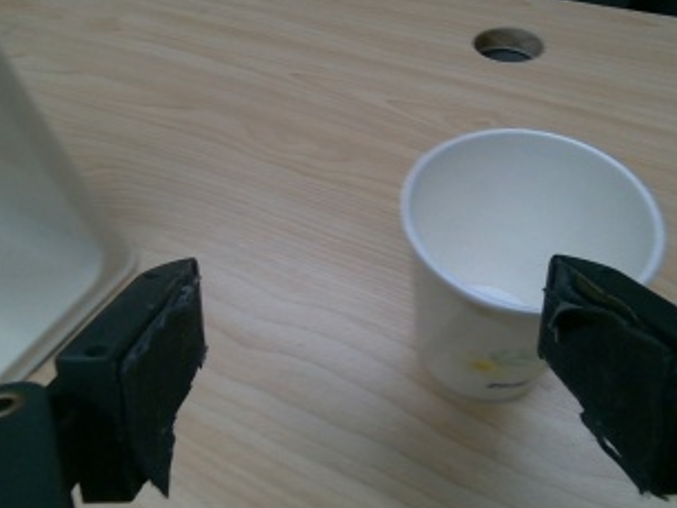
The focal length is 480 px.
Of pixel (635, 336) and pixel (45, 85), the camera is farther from pixel (45, 85).
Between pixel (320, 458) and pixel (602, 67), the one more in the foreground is pixel (320, 458).
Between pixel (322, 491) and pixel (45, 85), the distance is 34.4 cm.
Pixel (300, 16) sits 38.9 cm from the camera.
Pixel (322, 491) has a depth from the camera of 16.9 cm.
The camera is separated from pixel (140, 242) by 24.6 cm.
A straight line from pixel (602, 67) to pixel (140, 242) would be 31.2 cm long.
